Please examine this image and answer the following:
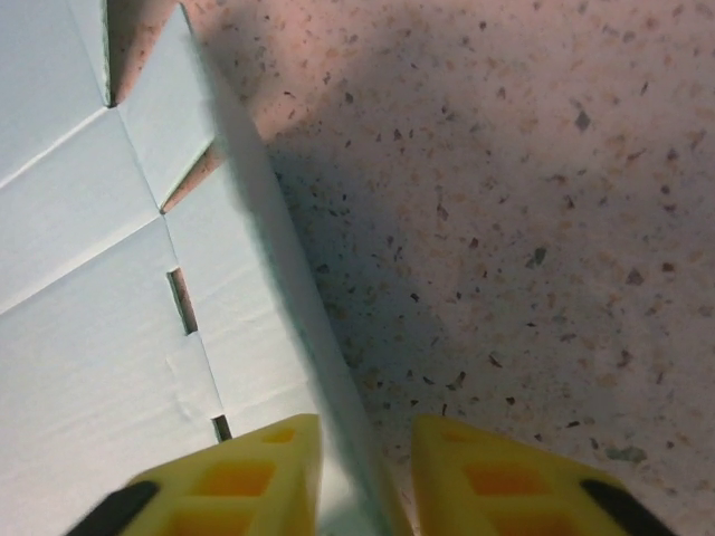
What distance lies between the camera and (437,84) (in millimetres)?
108

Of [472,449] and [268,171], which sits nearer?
[472,449]

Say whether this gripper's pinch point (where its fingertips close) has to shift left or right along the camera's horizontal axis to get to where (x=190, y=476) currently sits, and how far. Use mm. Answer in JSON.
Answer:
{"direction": "left", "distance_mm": 27}

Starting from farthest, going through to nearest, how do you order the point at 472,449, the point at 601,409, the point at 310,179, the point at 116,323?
the point at 116,323, the point at 310,179, the point at 601,409, the point at 472,449

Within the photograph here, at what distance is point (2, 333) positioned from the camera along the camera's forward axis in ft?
0.520

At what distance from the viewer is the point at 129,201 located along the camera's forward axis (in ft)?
0.458

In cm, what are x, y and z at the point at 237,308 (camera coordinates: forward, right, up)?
(11.8, -3.3, -1.0)

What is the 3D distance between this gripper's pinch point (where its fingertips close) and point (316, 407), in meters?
0.016

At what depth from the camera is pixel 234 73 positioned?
0.127 m

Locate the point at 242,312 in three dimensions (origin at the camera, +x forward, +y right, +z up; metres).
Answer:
(0.117, -0.031, -0.011)

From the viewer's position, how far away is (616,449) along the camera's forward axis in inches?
3.74

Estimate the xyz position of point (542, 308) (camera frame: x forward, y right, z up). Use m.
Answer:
(0.100, 0.042, -0.008)

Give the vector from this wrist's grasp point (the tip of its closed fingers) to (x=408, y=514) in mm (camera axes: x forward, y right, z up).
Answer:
(17, 11, -26)

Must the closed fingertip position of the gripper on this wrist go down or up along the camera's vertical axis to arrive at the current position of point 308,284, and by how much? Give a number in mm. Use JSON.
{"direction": "up", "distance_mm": 32}

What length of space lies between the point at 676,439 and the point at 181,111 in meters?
0.147

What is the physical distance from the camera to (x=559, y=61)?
9.9cm

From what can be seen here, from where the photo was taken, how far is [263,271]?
116mm

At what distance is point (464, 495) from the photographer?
0.200 ft

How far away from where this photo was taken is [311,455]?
8.2cm

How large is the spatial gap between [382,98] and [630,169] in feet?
0.198

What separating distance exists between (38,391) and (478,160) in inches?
6.47

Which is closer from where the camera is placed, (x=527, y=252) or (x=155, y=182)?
(x=527, y=252)

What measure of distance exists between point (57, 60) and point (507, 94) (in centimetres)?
15.1

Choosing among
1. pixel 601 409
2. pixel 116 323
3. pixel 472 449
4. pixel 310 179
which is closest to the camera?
pixel 472 449

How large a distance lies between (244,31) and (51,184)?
0.286ft

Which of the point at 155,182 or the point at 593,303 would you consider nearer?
the point at 593,303

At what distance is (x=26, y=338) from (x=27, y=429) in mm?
32
